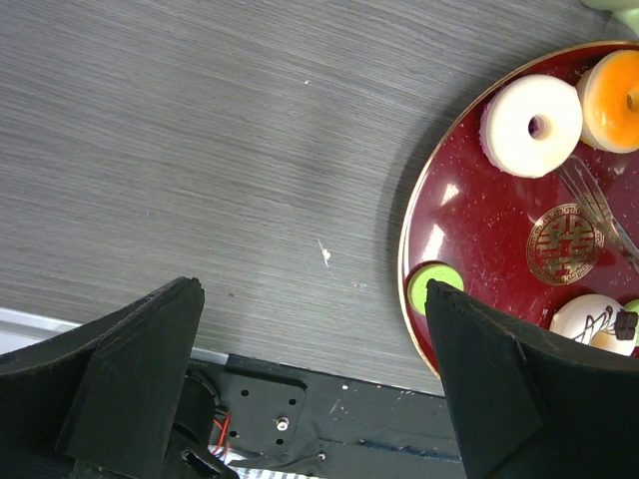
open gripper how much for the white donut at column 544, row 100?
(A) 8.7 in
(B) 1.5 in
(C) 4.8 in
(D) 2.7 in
(D) 2.7 in
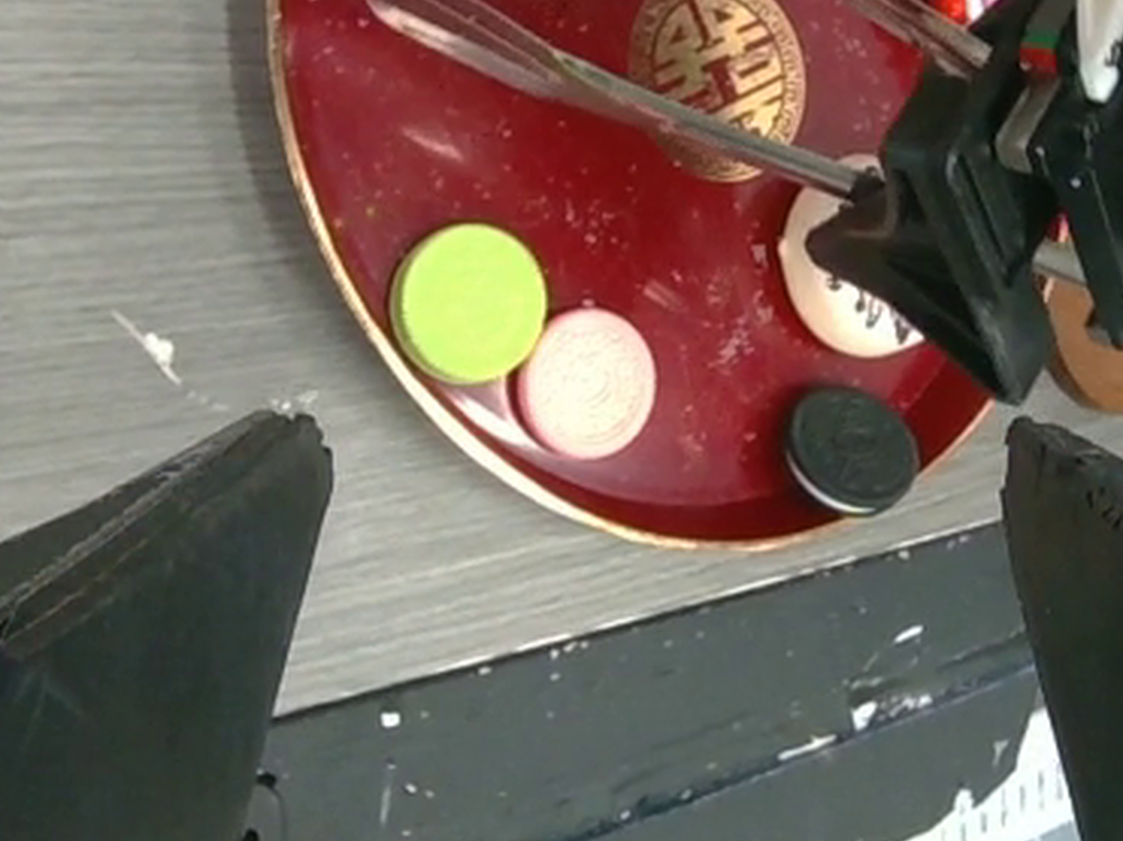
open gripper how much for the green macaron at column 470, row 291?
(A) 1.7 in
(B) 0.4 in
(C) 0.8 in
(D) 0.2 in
(A) 1.7 in
